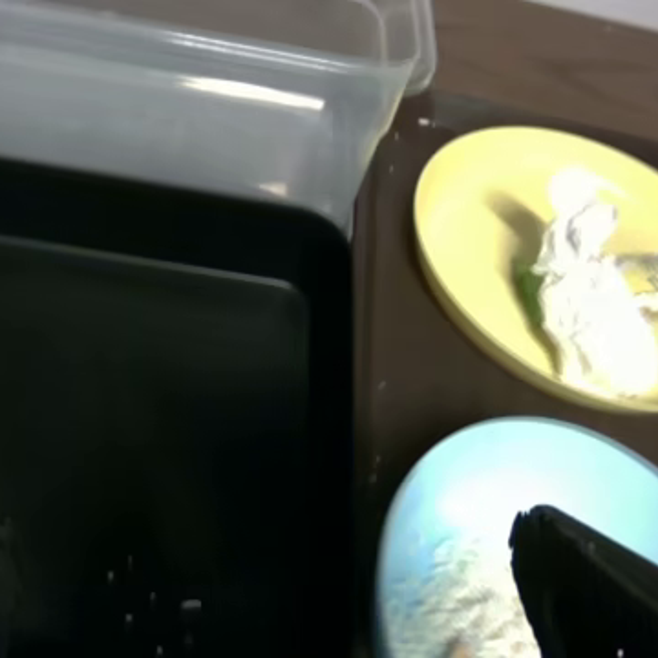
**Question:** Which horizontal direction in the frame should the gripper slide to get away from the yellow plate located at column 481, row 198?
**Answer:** left

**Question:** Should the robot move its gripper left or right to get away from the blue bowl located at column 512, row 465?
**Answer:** left

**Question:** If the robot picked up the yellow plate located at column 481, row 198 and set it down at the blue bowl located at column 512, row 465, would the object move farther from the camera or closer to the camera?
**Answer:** closer

